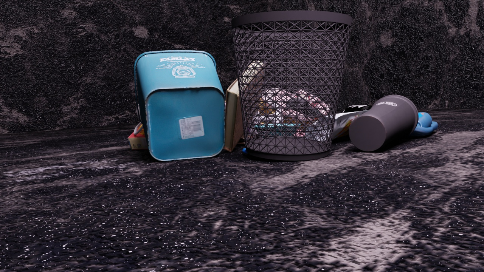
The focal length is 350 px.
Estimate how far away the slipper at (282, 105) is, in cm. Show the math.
Edges: (258, 106), (330, 106)
True size parallel to the image plane ≈ 21.5 cm
Size in the image = 330 − 258 = 72 px
Depth = focal length × true size ÷ size in the image = 350 × 21.5 ÷ 72 = 104.5 cm
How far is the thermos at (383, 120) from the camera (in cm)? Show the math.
Edges: (350, 139), (415, 106)
True size parallel to the image plane ≈ 15.5 cm
Size in the image = √((415 − 350)² + (139 − 106)²) = 73 px
Depth = focal length × true size ÷ size in the image = 350 × 15.5 ÷ 73 = 74.3 cm
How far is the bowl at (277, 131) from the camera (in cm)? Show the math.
Edges: (254, 127), (299, 127)
True size parallel to the image plane ≈ 11.4 cm
Size in the image = 299 − 254 = 45 px
Depth = focal length × true size ÷ size in the image = 350 × 11.4 ÷ 45 = 88.7 cm
